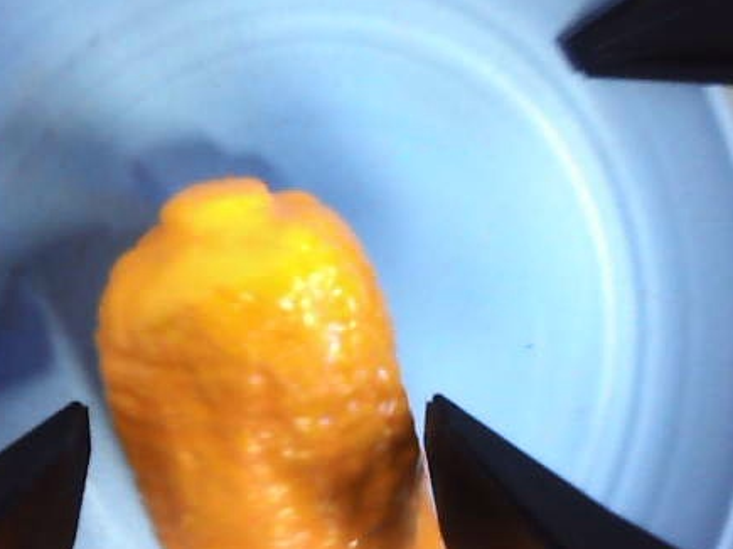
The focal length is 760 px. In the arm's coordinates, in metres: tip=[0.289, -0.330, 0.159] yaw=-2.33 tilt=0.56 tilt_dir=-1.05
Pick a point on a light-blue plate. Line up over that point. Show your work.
Light-blue plate: at (504, 167)
Going straight down, the gripper lands at: (266, 420)
Gap right in the image ≈ 0.069 m
Gap up in the image ≈ 0.057 m
Image right, in the arm's axes = (cos(yaw), sin(yaw)) = (cos(-2.33), sin(-2.33)) = (-0.688, -0.725)
Image up, in the arm's axes = (-sin(yaw), cos(yaw)) = (0.725, -0.688)
Move = gap right × image right + gap up × image up = 0.069 × (-0.688, -0.725) + 0.057 × (0.725, -0.688) = (-0.006, -0.089) m
New position = tip + move = (0.289, -0.330) + (-0.006, -0.089) = (0.283, -0.419) m
Distance to move = √((-0.006)² + (-0.089)²) = 0.089 m
Lined up before moving (within 0.02 m)? 0.089 ≥ 0.02, so no
